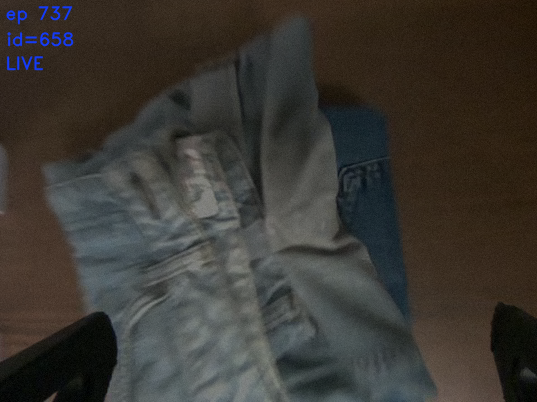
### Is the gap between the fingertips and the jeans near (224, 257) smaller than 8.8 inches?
Yep.

